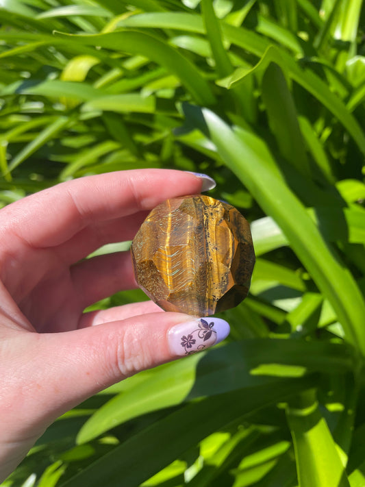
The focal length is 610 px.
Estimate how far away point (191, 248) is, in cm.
21.1
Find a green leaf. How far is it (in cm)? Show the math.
Position in the image: (213, 378)
Endpoints: (79, 431), (348, 349)
Span in the image = sqrt((348 - 79)**2 + (431 - 349)**2) = 281 px
Actual span ~ 11.8 cm
Distance = focal length * actual span / span in the image = 610 * 11.8 / 281 = 25.6 cm
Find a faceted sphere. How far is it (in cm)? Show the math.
Position in the image: (194, 256)
Endpoints: (138, 230), (249, 281)
Span in the image = sqrt((249 - 138)**2 + (281 - 230)**2) = 122 px
Actual span ~ 4.4 cm
Distance = focal length * actual span / span in the image = 610 * 4.4 / 122 = 22.0 cm
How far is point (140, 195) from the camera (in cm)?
28.1
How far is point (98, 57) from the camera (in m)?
0.32
